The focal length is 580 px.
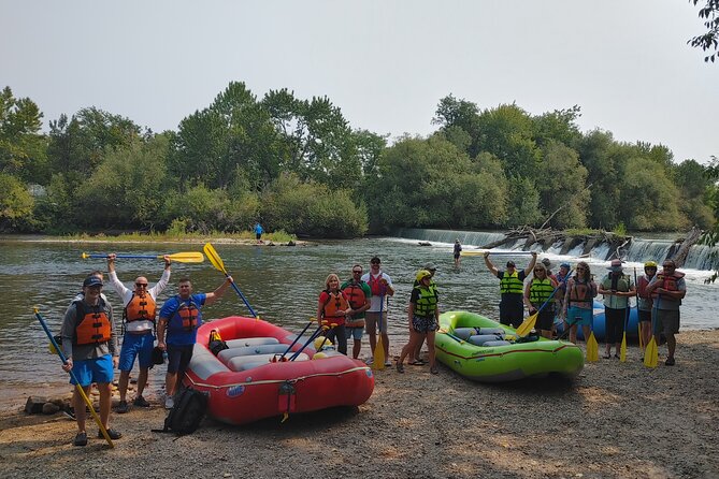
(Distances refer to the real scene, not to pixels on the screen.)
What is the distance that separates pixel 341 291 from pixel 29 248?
27911 millimetres

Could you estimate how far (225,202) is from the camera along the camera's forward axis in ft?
143

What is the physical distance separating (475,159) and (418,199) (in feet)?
31.4

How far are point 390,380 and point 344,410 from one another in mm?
1304

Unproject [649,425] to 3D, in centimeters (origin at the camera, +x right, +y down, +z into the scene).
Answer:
(275, 176, 549)

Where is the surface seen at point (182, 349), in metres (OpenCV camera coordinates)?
(-1.82, 1.13, 5.96)

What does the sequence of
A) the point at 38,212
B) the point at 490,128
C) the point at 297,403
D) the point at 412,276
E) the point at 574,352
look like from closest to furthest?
1. the point at 297,403
2. the point at 574,352
3. the point at 412,276
4. the point at 38,212
5. the point at 490,128

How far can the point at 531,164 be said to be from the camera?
5312cm

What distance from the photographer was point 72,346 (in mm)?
4871

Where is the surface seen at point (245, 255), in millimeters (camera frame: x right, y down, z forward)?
(-5530, 756, 28172)

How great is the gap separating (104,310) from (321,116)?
178ft

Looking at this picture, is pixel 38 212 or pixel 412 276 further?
pixel 38 212

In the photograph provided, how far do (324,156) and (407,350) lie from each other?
49.6 meters

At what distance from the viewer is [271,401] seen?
532 cm

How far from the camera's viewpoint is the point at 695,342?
31.6 ft

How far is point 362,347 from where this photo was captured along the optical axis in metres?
9.56

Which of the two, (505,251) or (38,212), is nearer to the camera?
(505,251)

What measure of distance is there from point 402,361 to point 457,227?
131 feet

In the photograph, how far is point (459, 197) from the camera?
45.7 metres

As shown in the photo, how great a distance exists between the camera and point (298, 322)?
1209cm

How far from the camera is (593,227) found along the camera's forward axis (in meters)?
49.9

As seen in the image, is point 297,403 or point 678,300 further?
point 678,300

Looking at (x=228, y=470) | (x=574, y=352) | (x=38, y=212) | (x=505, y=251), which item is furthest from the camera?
(x=38, y=212)
